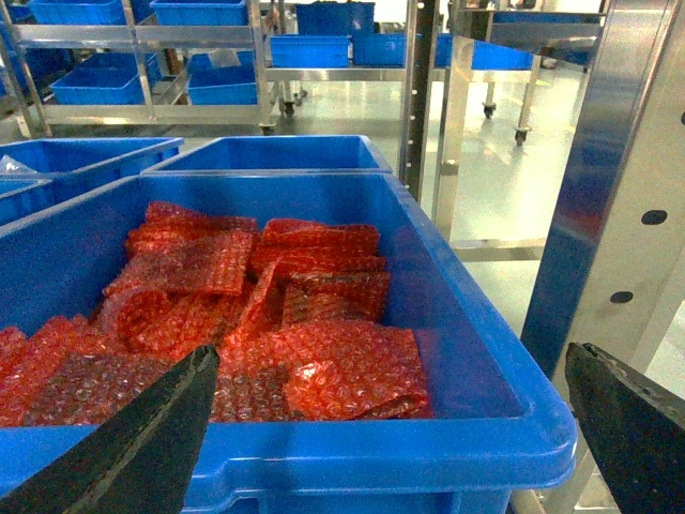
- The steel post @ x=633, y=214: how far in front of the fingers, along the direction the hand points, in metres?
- 0.127 metres
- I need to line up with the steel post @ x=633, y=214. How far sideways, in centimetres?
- right by 13.4 centimetres
